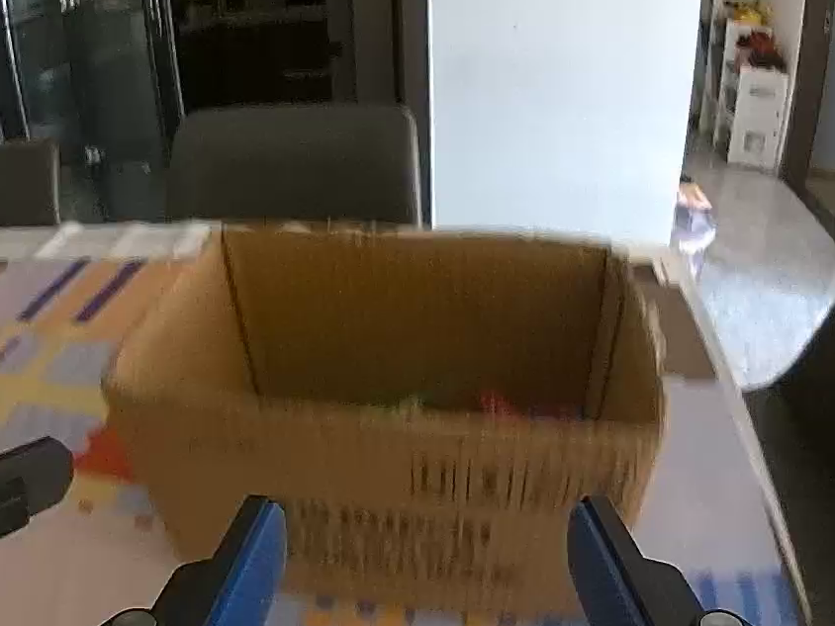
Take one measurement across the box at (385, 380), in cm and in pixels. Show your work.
True span ≈ 19.8 cm
Edge pixels: (372, 600), (394, 233)
Apparent span = sqrt((394 - 372)^2 + (600 - 233)^2) = 368 px
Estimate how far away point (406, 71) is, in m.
1.29
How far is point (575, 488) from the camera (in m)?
0.22
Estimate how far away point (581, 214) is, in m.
1.43
